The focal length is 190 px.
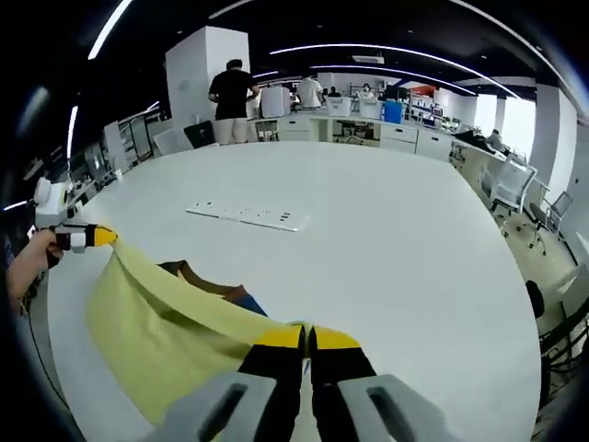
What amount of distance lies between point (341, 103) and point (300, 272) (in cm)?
204.9

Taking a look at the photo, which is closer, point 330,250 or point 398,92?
point 330,250

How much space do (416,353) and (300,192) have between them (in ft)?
1.206

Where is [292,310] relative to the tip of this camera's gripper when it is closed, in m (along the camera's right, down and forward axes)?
(-0.024, 0.029, 0.079)

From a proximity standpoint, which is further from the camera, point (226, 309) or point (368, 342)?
point (368, 342)

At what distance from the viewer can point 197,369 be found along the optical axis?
0.133m

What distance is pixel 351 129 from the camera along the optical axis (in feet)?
11.926

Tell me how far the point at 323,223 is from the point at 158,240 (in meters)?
0.335

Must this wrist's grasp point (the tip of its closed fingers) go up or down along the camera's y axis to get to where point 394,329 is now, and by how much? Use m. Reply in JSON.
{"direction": "down", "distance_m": 0.046}

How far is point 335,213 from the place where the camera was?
1.154 feet

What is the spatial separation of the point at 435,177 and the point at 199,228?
66.4cm

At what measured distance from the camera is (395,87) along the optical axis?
3.780 m

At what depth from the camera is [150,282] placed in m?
0.143

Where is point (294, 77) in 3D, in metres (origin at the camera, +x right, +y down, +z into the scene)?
(-0.288, -5.104, 4.737)

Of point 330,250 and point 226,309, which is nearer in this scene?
point 226,309

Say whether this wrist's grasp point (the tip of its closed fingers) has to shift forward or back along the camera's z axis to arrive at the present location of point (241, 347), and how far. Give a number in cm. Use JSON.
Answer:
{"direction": "forward", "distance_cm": 2.8}

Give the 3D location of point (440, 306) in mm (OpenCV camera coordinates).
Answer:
(170, 88, 187)

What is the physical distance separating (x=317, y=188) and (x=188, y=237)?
0.295 meters

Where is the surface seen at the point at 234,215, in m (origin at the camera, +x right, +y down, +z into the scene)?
(-0.138, -0.041, 0.365)

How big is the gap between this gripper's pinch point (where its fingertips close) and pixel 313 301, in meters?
0.089

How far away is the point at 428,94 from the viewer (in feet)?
11.859

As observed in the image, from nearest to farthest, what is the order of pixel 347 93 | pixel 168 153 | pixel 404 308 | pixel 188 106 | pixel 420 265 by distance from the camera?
pixel 404 308
pixel 420 265
pixel 168 153
pixel 188 106
pixel 347 93

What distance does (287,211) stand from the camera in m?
0.364

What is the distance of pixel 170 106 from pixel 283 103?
1.861m

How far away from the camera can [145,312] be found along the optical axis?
167 millimetres

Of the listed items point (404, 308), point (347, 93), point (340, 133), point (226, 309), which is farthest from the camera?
point (347, 93)

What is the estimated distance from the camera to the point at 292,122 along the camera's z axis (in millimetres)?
1910
